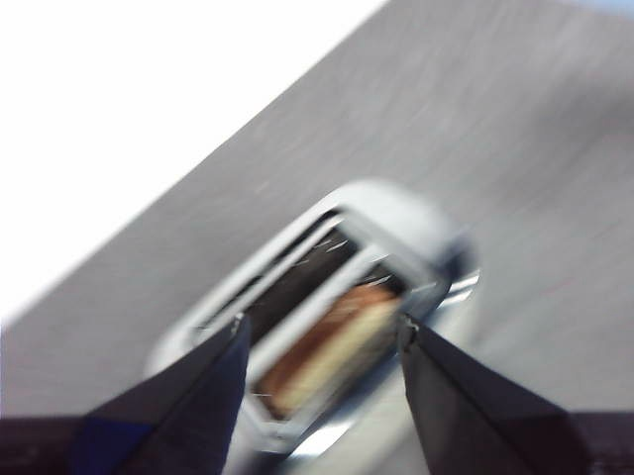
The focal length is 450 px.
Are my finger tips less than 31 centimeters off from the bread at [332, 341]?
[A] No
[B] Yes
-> B
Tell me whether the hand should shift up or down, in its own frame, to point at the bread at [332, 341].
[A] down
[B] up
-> A
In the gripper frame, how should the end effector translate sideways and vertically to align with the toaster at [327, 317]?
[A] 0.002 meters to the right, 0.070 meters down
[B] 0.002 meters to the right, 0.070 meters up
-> A
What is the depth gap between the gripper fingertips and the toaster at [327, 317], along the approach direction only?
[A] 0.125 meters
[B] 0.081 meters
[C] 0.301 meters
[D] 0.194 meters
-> A
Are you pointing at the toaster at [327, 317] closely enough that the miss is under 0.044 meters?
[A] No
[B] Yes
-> A
